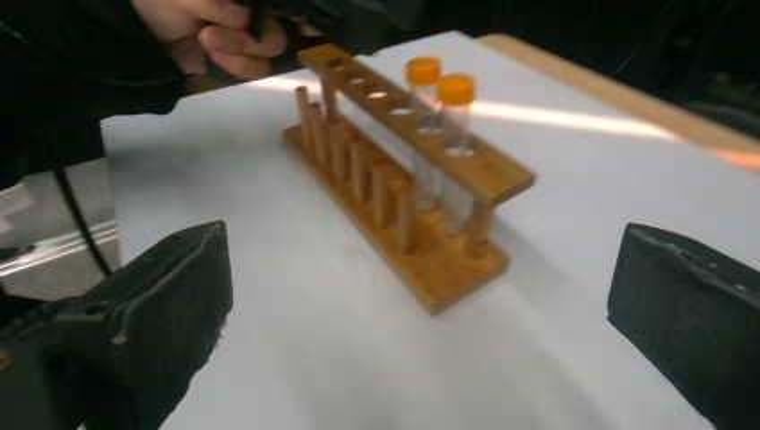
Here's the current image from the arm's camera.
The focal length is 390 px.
Q1. I'm about to grab the orange cap located at (454, 85). How wide is it?
A1. The orange cap located at (454, 85): about 1.8 centimeters.

Q2. Camera distance of the orange cap located at (454, 85)?
A2. Somewhere near 20.8 centimeters.

Q3. How far are the orange cap located at (454, 85) and the wooden rack located at (445, 264) from each other?
A3. I'd say 11.5 centimeters.

Q4. What depth would a depth sensor at the camera report for the wooden rack?
A4. Close to 26.0 centimeters.

